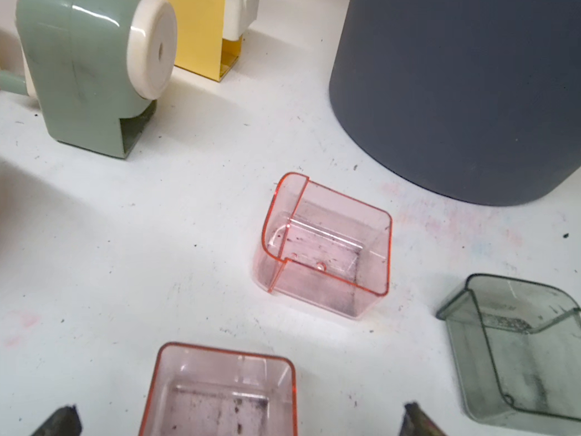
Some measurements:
i need the depth for pixel 513,4
Report lengths in centimeters. Return JSON.
Answer: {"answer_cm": 18.9}
How far is pixel 261,94 from me, looking through this camera in centimeters? Return JSON.
Answer: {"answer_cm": 30.4}
Work out how far pixel 23,27 is from the camera's viewpoint. Report lengths in centimeters. Return JSON.
Answer: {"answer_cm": 17.2}
Compute the depth of pixel 364,389 in camera coordinates. Report lengths in centimeters. Return JSON.
Answer: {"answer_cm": 17.2}
What is the depth value of pixel 452,168 in centimeters? Return JSON.
Answer: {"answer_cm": 25.4}
What's the range from the camera to pixel 543,260 in centimeters? Return JSON.
Answer: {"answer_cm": 25.3}
